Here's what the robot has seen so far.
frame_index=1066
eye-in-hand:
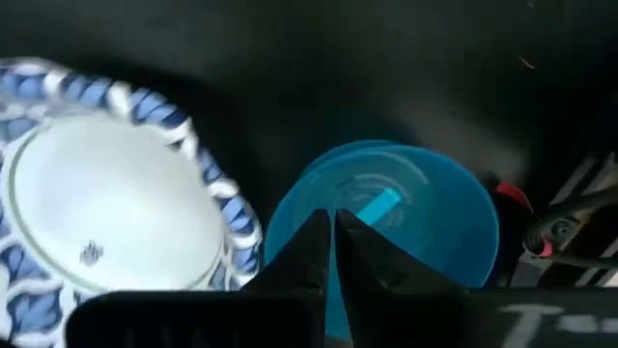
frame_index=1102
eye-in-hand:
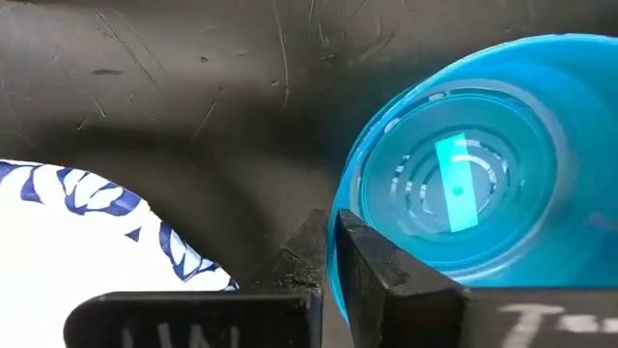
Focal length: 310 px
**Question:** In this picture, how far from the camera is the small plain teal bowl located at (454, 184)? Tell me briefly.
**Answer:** Maybe 135 mm.

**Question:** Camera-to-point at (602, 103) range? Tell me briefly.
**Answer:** Roughly 108 mm.

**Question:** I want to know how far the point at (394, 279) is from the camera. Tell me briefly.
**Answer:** Maybe 62 mm.

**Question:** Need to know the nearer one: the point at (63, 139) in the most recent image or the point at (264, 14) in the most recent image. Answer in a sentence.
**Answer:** The point at (264, 14) in the most recent image is nearer the lens.

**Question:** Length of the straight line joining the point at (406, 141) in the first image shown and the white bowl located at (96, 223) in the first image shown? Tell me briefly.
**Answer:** 206 mm or so.

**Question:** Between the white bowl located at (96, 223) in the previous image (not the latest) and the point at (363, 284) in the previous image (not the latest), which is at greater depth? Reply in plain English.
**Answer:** Looks like the white bowl located at (96, 223) in the previous image (not the latest).

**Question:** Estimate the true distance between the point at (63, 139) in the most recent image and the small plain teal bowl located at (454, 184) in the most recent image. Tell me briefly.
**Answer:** Just about 180 mm.

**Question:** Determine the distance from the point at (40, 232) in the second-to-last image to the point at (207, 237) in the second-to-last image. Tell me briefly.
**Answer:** roughly 100 mm

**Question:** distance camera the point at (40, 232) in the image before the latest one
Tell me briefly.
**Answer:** 192 mm, roughly.

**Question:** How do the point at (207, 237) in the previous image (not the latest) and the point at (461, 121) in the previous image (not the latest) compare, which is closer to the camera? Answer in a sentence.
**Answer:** That's the point at (461, 121) in the previous image (not the latest).

